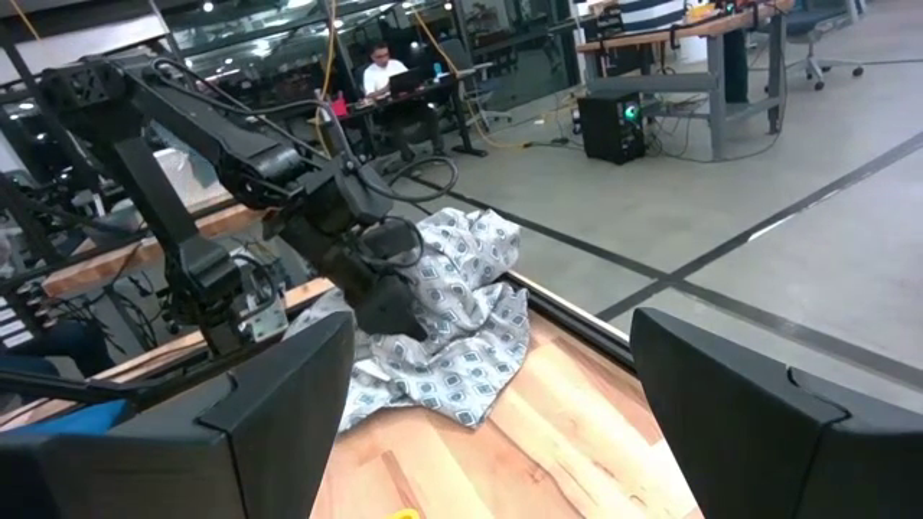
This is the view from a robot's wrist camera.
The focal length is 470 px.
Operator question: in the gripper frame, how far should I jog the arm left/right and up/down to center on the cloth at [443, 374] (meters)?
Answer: Left 0.028m and down 0.245m
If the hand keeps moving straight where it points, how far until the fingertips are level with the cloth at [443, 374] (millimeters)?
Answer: Around 347mm
